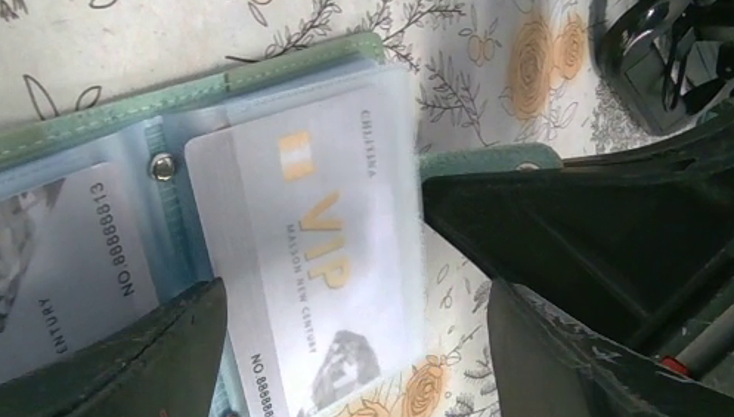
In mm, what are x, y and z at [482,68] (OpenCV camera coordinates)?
(43, -52, 239)

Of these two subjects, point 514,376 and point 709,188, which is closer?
point 514,376

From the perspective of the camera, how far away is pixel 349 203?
0.170 meters

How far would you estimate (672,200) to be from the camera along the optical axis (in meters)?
0.173

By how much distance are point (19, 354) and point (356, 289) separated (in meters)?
0.090

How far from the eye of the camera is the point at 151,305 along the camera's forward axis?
0.135 m

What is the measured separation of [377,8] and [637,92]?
20.4cm

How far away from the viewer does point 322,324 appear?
176 millimetres

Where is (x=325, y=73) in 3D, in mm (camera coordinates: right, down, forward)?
(-11, -36, 168)

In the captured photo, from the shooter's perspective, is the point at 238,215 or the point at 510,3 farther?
the point at 510,3

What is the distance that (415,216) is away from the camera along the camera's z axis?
191 millimetres

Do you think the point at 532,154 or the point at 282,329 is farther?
the point at 532,154

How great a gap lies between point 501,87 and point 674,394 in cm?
18.7

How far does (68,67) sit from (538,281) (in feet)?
0.460

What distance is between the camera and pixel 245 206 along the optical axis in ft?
0.488

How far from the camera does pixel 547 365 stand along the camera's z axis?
10.3 cm

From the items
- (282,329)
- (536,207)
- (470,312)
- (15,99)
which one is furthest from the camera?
(470,312)

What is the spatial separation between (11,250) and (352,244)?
0.087 metres

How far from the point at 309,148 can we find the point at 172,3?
1.76 inches

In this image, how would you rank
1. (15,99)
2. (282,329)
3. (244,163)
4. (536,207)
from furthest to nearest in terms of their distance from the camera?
(536,207) > (282,329) > (244,163) > (15,99)

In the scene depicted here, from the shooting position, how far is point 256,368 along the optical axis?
0.539 ft

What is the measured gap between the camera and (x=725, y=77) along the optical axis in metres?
0.374

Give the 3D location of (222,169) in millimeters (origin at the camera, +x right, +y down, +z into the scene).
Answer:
(-32, -9, 142)
